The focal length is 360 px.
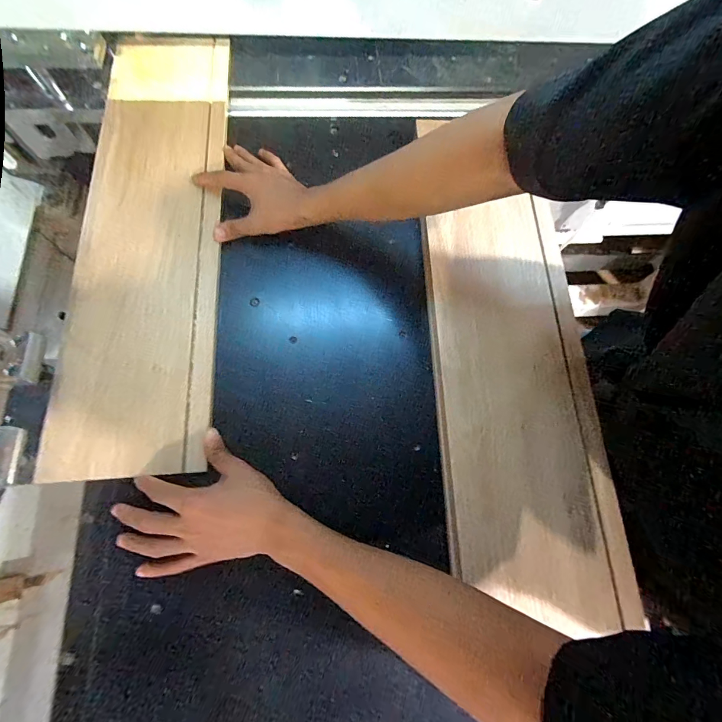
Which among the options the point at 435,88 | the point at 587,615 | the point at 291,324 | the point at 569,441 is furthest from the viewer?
the point at 435,88

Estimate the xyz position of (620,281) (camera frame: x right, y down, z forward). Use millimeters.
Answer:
(983, -299, 1364)

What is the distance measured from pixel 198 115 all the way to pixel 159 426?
0.474 m

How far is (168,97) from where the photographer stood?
0.571 m

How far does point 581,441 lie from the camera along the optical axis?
0.410 metres

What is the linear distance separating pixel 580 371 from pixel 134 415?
52.5cm

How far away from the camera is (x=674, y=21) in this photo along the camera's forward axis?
0.662ft

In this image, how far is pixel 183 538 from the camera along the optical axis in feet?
1.141

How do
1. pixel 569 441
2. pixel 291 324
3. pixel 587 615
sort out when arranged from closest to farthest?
pixel 587 615, pixel 569 441, pixel 291 324

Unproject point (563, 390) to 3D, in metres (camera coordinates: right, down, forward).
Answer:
(0.238, 0.035, 0.423)

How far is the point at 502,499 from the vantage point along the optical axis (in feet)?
1.267

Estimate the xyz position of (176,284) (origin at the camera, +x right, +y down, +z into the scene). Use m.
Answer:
(-0.236, -0.098, 0.461)

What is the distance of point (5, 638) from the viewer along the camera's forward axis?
23.20 inches

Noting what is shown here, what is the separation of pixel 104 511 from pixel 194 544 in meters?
0.123

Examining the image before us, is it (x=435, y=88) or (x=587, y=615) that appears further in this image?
(x=435, y=88)

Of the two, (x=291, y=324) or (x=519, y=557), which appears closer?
(x=519, y=557)

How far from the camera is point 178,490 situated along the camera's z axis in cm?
35.6

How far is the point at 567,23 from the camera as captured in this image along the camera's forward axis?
1.496 ft

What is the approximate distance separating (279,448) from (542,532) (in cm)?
29.8

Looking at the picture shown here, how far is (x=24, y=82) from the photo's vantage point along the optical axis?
21.65 inches

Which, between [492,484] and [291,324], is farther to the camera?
[291,324]

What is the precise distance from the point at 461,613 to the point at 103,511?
0.376 meters

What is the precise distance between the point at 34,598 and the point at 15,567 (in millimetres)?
71
